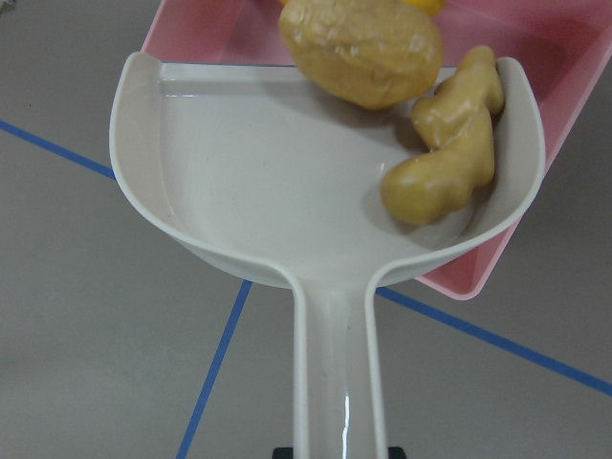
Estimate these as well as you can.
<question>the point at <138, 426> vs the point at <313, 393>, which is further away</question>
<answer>the point at <138, 426></answer>
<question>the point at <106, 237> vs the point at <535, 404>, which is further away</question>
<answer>the point at <106, 237></answer>
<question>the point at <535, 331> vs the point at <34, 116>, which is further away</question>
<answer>the point at <34, 116></answer>
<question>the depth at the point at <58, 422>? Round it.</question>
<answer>approx. 20 in</answer>
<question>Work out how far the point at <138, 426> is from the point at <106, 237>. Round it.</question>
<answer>approx. 8 in</answer>
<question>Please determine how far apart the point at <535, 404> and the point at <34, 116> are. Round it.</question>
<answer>approx. 23 in</answer>
